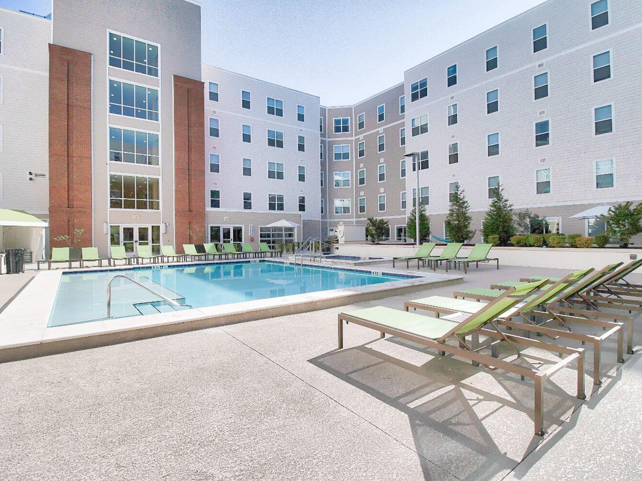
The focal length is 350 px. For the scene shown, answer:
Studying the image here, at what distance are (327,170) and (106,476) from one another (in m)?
32.8

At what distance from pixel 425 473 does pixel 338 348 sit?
2290 millimetres

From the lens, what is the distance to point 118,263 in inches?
705

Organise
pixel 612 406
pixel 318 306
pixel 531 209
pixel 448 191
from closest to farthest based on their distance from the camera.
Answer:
pixel 612 406, pixel 318 306, pixel 531 209, pixel 448 191

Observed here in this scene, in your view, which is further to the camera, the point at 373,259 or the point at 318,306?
the point at 373,259

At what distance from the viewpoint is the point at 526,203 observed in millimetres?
18643

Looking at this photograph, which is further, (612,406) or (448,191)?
(448,191)

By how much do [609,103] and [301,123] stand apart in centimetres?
2133

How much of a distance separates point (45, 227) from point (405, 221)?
23330mm

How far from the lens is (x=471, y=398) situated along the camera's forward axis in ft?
9.64

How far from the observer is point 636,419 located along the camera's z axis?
99.6 inches

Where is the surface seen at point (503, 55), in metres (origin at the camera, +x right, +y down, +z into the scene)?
(10.56, -10.74, 20.02)

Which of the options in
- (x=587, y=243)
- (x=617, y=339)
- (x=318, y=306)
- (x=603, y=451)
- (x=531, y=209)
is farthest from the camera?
(x=531, y=209)

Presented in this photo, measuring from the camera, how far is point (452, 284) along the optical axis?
932 centimetres

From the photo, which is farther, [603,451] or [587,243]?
[587,243]

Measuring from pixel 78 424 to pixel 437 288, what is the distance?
777 centimetres

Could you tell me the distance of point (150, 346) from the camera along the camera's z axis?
453 cm

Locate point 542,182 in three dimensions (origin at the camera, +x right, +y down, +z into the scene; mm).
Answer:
(11648, -3061, 18167)

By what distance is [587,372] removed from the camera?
340 cm

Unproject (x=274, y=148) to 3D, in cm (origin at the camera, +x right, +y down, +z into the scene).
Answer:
(-386, -764, 2899)

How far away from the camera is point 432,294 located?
26.2 feet

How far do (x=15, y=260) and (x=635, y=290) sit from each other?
58.7 feet

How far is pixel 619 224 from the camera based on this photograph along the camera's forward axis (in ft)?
44.7
